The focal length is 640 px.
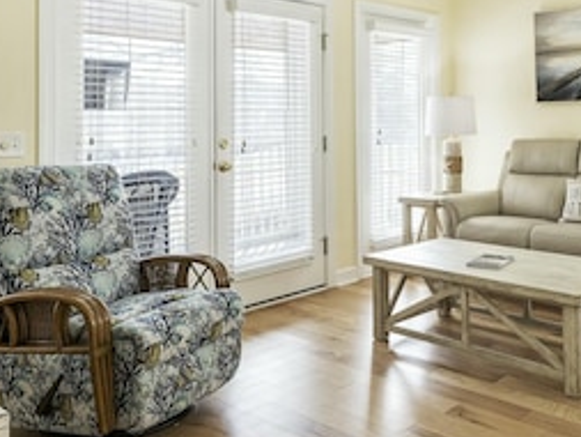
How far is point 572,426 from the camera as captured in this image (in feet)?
7.75

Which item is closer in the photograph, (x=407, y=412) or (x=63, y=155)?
(x=407, y=412)

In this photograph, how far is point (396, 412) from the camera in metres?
2.62

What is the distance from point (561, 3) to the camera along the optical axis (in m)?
4.40

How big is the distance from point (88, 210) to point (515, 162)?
3032mm

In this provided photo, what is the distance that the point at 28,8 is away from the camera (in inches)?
124

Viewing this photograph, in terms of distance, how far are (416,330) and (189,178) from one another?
153 centimetres

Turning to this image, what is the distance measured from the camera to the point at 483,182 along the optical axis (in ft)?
17.0

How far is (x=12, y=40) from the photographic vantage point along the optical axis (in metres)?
3.12

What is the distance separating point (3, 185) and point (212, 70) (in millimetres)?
1378

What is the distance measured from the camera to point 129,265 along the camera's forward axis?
307 centimetres

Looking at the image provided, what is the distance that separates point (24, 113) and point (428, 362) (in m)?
2.23

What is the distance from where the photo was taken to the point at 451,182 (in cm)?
472

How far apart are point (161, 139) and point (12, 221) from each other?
1032 mm

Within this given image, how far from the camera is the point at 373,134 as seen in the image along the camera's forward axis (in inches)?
186

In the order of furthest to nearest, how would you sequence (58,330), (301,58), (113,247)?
1. (301,58)
2. (113,247)
3. (58,330)

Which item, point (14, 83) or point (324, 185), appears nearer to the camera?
point (14, 83)

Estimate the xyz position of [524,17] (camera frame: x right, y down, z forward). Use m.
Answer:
(1.86, -1.60, 4.66)

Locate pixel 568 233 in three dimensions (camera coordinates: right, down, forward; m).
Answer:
(1.70, 0.09, 3.67)

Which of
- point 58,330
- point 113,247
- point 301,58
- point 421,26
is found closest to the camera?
point 58,330

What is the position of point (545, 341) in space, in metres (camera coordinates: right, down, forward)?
(1.29, 0.61, 3.10)

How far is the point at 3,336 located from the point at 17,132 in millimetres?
1011
